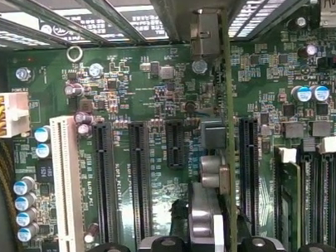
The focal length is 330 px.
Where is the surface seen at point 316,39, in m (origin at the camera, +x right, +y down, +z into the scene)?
(0.082, -0.048, 0.173)

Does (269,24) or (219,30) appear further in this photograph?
(269,24)

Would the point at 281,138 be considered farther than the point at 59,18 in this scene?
Yes

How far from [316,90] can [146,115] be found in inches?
3.69

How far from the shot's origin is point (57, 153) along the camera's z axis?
0.18m

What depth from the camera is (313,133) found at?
17.6 centimetres

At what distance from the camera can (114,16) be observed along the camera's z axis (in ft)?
0.38

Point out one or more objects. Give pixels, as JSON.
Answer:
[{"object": "gpu", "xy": [226, 118]}]

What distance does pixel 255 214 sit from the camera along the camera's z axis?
0.18 meters

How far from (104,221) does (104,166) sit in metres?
0.03

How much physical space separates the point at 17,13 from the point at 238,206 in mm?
144

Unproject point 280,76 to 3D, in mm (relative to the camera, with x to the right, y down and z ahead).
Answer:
(63, -28, 178)

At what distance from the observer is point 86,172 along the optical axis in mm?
191

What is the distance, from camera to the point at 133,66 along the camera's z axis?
18.4 cm

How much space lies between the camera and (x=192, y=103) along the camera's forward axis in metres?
0.18

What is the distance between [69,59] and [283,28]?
0.398 feet

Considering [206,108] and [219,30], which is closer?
[219,30]

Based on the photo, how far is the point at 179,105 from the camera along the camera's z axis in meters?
0.18
